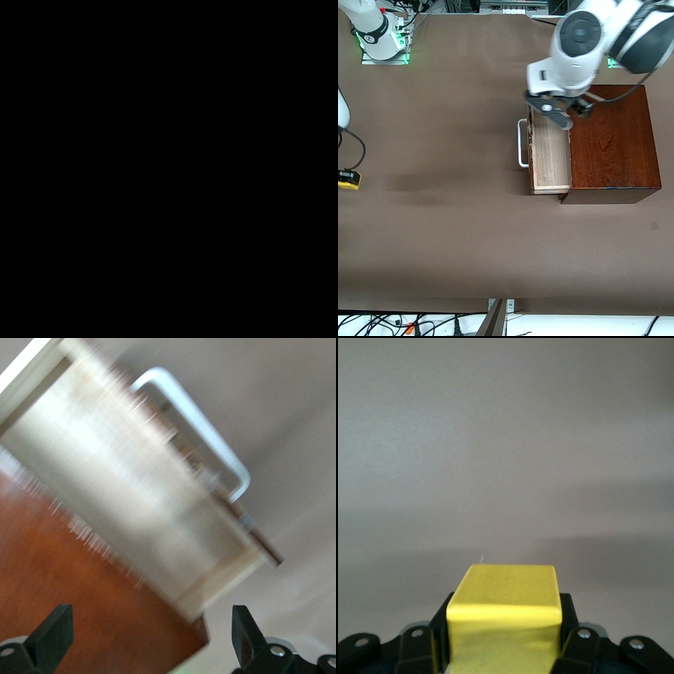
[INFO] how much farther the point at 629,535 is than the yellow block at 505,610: 0.159 metres.
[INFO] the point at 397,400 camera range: 0.287 metres.
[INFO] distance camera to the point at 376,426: 0.294 metres.
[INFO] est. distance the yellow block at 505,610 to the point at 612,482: 0.198 metres.
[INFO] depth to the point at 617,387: 0.262 metres.
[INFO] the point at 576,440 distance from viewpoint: 0.274 metres.
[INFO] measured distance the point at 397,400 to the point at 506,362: 0.112 metres.
